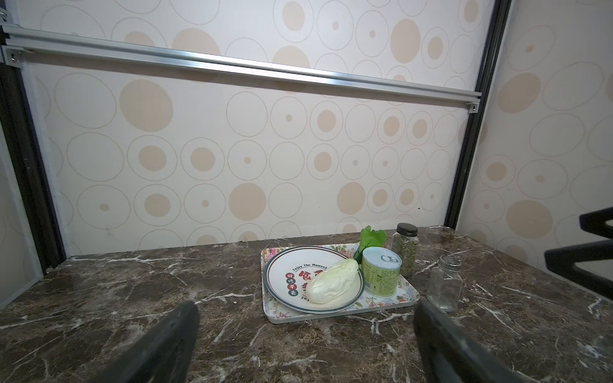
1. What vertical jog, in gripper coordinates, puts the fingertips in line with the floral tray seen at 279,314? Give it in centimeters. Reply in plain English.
For the arm to point straight at the floral tray seen at 279,314, its up/down shift in the gripper's frame is 24.4 cm down.
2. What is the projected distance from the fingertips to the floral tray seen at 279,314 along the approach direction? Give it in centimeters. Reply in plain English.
Along where the gripper points, the separation between its tips and the floral tray seen at 279,314 is 17.3 cm.
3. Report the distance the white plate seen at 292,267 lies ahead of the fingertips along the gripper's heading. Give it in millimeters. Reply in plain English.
Along the tool axis, the white plate seen at 292,267 sits beyond the tool tip by 290 mm.
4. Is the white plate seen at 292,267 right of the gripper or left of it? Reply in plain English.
Relative to my fingers, the white plate seen at 292,267 is on my left.
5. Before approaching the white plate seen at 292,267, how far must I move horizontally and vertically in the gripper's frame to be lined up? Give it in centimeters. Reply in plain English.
The in-plane displacement from the gripper axis to the white plate seen at 292,267 amounts to 2.0 cm left and 26.4 cm down.
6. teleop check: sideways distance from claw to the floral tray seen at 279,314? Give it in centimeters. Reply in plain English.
Compared with the fingertips, the floral tray seen at 279,314 sits off to the side by 3.7 cm left.
